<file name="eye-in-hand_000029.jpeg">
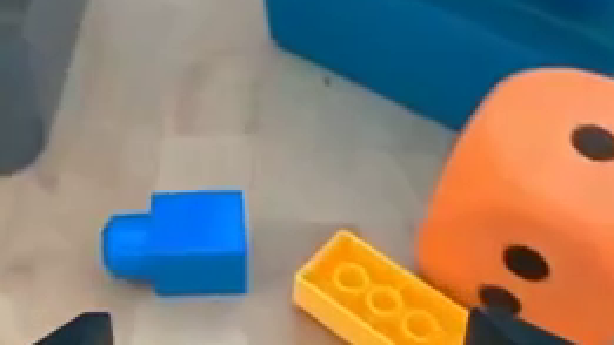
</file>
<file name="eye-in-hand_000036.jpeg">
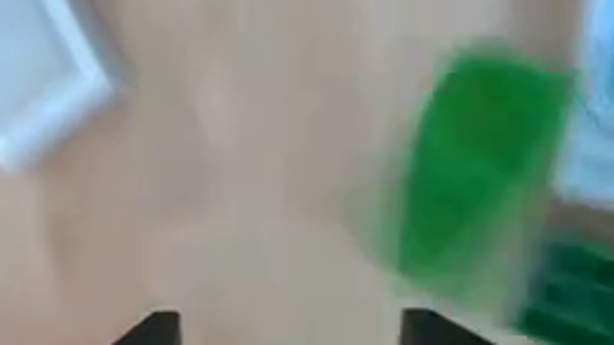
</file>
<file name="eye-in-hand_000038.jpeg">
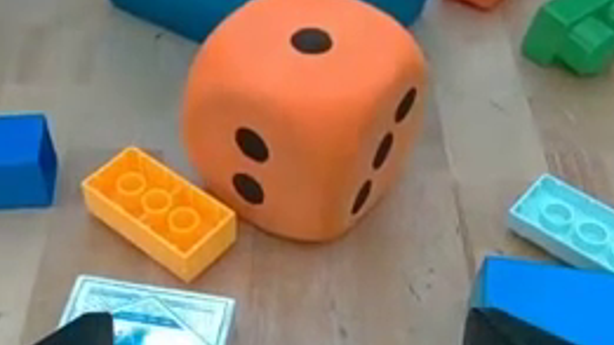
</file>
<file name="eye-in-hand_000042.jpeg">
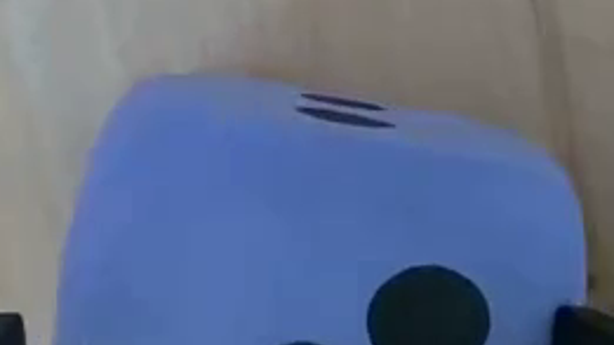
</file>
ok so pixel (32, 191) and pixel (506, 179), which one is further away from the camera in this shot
pixel (32, 191)

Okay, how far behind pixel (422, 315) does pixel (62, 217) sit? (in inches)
3.2

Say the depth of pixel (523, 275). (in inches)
4.2

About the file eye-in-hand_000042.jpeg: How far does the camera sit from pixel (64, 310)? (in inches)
4.4

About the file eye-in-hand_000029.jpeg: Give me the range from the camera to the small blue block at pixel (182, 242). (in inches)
11.7

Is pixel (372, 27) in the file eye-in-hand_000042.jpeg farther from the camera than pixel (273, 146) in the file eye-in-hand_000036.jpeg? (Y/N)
N

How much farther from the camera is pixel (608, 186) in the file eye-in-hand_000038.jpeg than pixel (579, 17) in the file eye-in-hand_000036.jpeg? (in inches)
5.5

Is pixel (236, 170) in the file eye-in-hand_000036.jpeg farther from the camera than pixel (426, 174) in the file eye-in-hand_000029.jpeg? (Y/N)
N

